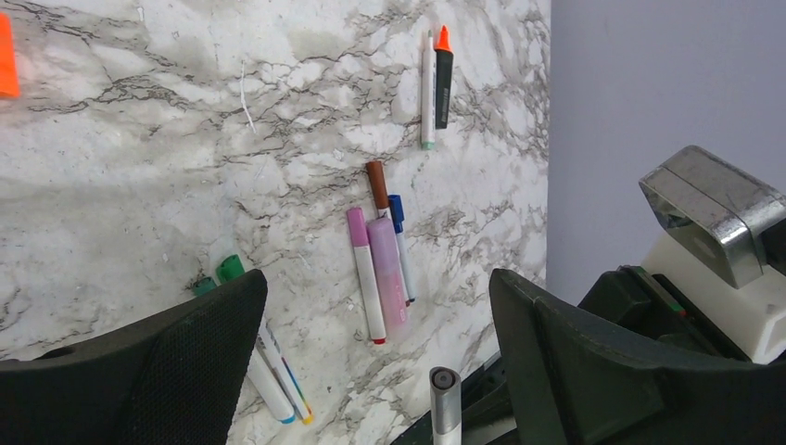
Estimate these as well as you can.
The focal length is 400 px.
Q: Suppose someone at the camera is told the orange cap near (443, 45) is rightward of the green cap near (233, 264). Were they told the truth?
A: yes
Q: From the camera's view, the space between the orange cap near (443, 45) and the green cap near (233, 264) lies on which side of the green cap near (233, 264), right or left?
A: right
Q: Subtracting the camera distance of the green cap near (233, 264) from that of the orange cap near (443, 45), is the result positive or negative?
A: positive
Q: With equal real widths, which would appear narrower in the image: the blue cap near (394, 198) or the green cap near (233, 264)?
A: the blue cap
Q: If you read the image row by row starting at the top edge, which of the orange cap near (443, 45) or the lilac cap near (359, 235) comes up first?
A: the orange cap
